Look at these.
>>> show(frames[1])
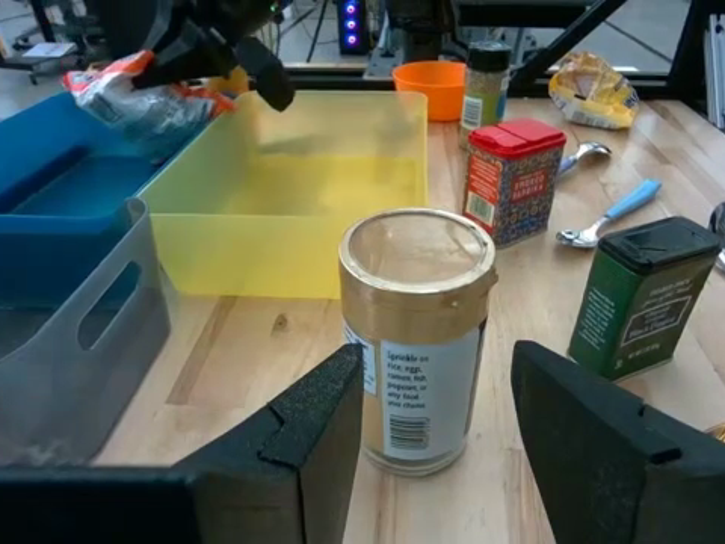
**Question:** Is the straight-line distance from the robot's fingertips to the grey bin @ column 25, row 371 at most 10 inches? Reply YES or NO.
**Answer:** YES

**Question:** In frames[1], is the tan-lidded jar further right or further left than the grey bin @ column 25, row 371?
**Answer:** right

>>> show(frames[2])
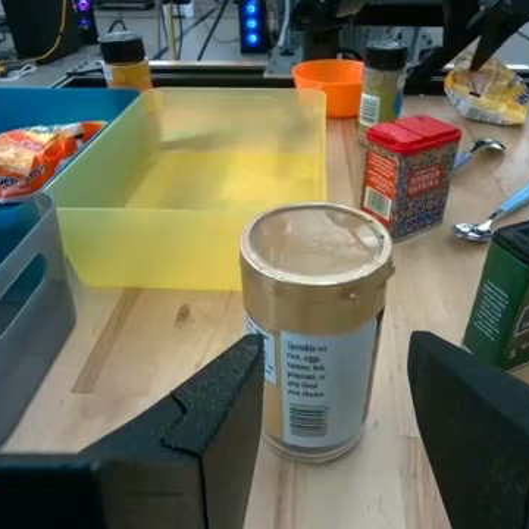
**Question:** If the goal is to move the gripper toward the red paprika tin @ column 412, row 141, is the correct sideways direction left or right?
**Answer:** right

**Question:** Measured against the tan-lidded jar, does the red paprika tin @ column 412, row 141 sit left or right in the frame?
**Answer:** right

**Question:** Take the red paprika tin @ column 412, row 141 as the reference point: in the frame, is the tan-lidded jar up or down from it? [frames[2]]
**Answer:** down

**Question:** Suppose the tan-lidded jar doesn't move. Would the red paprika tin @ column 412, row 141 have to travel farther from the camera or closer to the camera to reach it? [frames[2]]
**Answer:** closer

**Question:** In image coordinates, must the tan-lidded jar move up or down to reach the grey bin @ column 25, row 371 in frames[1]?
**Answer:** down

